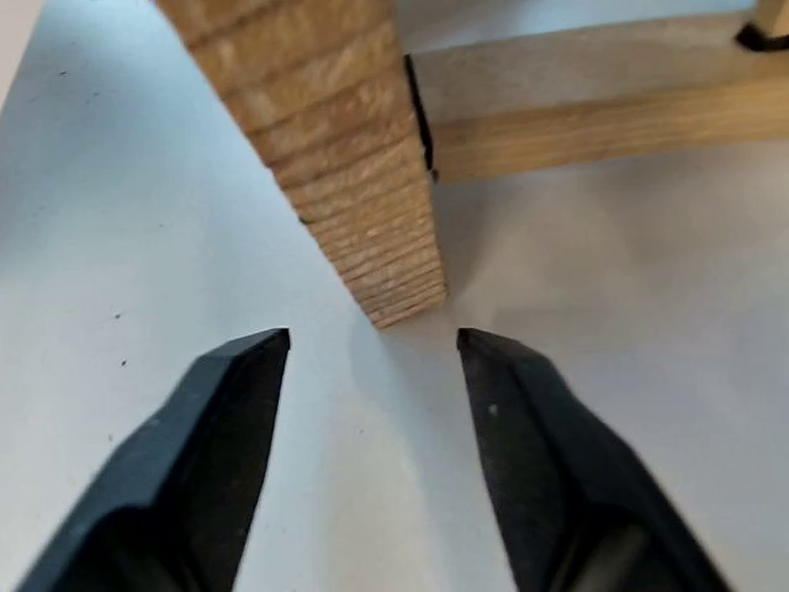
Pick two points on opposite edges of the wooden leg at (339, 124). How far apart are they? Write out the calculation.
Actual size ≈ 2.3 cm
Endpoints: (272, 169), (405, 81)
Size in pixels = √((405 - 272)² + (169 - 81)²) = 159 px
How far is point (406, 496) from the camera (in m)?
0.094
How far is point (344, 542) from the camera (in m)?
0.092
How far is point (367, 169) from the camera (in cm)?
6.3
